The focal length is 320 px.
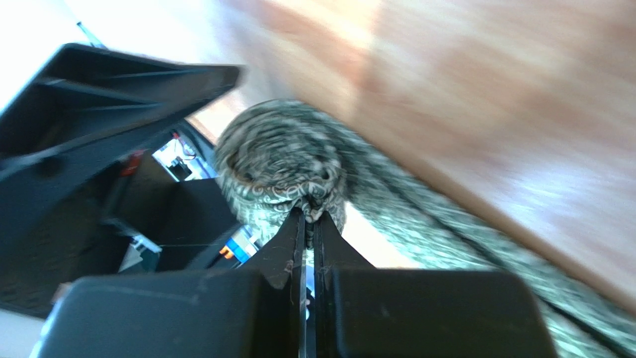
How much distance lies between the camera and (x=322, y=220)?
0.123m

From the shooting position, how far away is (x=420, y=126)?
0.100 metres

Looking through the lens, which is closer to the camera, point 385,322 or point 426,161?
point 385,322

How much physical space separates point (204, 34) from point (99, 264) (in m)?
0.139

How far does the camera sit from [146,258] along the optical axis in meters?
0.198

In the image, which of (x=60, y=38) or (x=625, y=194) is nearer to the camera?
(x=625, y=194)

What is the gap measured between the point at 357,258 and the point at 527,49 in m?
0.062

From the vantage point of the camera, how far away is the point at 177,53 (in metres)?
0.249

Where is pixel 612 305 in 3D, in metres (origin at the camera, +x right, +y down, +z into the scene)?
(0.085, 0.036, 0.090)

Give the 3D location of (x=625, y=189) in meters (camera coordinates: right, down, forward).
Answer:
(0.065, 0.002, 0.066)

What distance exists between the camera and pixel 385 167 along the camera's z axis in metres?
0.127

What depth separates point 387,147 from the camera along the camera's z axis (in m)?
0.122

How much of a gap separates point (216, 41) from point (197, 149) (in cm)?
37.9

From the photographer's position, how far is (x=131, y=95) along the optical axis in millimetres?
133

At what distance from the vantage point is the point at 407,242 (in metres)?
0.150

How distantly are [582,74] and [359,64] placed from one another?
0.058 meters

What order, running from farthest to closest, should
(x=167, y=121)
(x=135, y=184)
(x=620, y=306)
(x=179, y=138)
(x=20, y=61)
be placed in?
(x=20, y=61)
(x=179, y=138)
(x=135, y=184)
(x=167, y=121)
(x=620, y=306)
